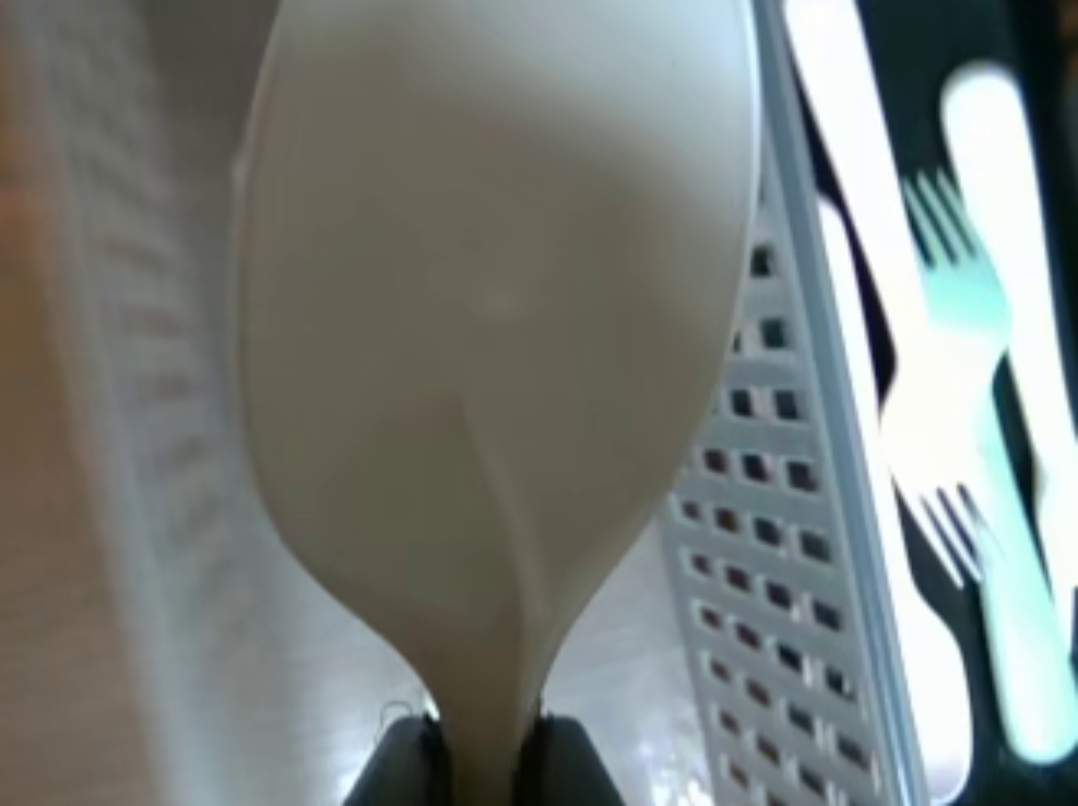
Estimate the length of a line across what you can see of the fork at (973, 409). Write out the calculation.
Physical size: about 16.1 cm
Opposite edges: (931, 174), (1036, 761)
Apparent size = sqrt((1036 - 931)^2 + (761 - 174)^2) = 596 px
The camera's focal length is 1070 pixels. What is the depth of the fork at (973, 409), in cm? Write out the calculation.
Depth = focal length * physical size / apparent size = 1070 * 16.1 / 596 = 28.9 cm
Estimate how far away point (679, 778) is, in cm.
27.9
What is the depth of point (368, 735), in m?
0.265
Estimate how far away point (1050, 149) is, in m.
0.284
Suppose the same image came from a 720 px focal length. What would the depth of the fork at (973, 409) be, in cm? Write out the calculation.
Depth = focal length * physical size / apparent size = 720 * 16.1 / 596 = 19.4 cm
